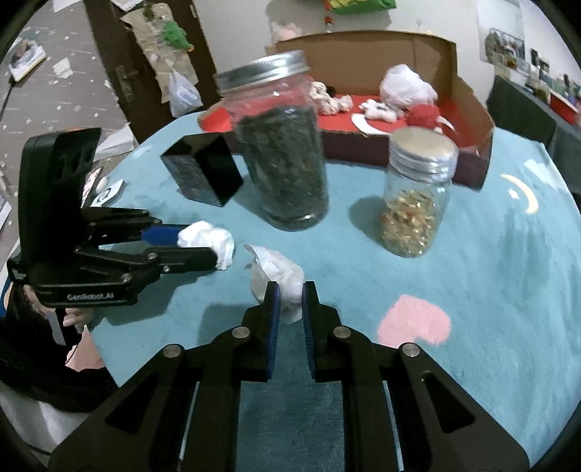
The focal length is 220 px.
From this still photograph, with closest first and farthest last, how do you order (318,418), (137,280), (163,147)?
(318,418) → (137,280) → (163,147)

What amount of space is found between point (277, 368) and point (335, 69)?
0.468 metres

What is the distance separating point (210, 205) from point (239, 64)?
1.548 metres

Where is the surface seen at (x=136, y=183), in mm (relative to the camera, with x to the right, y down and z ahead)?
(-279, -88, 336)

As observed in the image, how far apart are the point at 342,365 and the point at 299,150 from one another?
116 mm

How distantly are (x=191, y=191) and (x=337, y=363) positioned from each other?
0.223 meters

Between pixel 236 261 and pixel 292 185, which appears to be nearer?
pixel 292 185

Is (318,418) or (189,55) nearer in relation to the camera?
(318,418)

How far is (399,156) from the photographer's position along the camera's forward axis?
0.326ft

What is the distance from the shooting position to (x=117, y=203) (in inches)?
12.08

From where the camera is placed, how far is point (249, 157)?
0.138 m

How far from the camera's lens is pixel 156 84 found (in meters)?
0.976

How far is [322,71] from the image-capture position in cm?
36.1

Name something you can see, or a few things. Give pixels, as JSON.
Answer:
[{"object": "crumpled tissue", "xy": [280, 276]}]

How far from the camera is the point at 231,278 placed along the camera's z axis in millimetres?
161

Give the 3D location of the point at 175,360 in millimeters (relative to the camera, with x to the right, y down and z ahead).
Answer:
(-37, 43, 58)

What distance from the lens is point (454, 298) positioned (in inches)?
4.33

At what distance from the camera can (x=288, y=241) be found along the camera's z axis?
0.567ft
